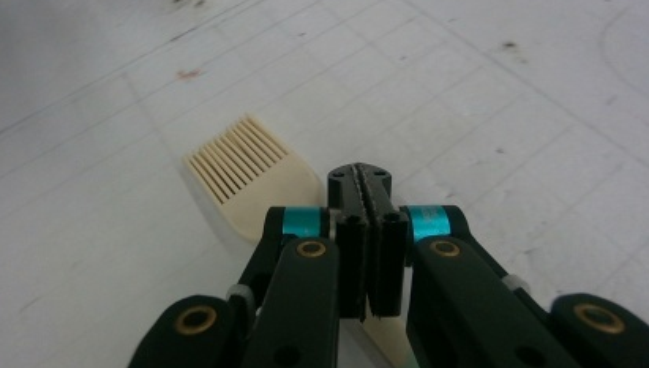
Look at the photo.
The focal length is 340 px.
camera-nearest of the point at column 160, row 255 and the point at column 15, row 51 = The point at column 160, row 255
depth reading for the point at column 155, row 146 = 134 mm
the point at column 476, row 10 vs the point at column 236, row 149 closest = The point at column 236, row 149
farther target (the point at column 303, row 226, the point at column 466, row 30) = The point at column 466, row 30
